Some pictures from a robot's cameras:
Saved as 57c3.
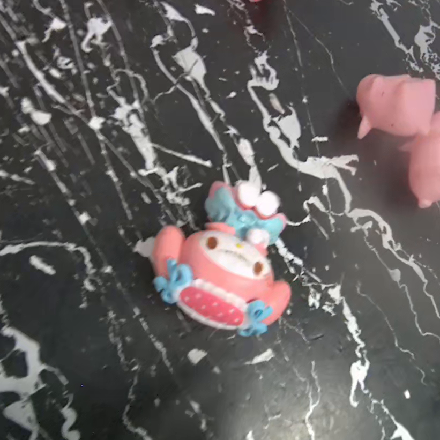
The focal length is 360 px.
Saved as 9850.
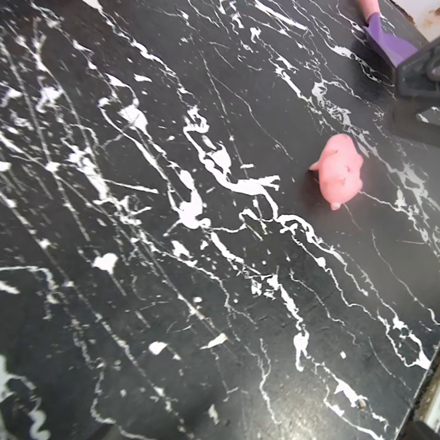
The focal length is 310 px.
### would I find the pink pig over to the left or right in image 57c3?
Right

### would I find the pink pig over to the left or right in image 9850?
Right

